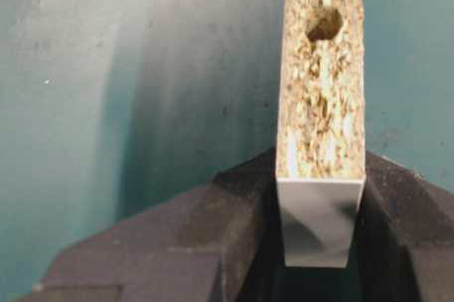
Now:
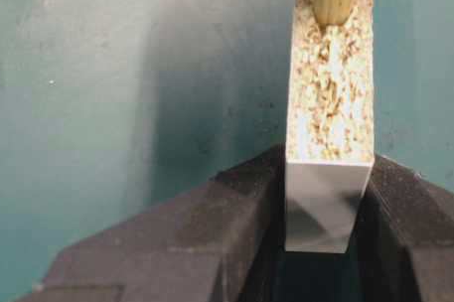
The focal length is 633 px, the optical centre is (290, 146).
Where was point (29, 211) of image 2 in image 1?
[24, 210]
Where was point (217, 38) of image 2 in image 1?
[212, 38]
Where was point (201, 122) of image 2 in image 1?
[196, 122]
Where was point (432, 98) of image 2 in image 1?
[426, 98]
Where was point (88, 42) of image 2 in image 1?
[84, 42]
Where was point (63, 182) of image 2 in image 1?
[58, 182]
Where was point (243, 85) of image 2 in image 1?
[238, 85]
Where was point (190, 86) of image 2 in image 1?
[185, 86]
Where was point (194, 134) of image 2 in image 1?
[189, 134]
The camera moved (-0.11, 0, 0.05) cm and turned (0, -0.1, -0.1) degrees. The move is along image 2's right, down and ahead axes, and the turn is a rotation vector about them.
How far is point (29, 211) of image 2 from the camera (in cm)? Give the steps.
Same point in image 1: (24, 210)
Lens distortion: small
Corrected for the turn = (24, 210) rotated by (0, 0.1, 0.1) degrees = (25, 209)
Shift in x = 25 - 29 = -4 px, too small to triangulate
Depth ≈ 15.6 cm
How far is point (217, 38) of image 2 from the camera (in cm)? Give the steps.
Same point in image 1: (212, 38)
Lens distortion: small
Corrected for the turn = (212, 38) rotated by (0, 0.1, 0.1) degrees = (213, 38)
Shift in x = 213 - 217 = -4 px, too small to triangulate
Depth ≈ 18.0 cm
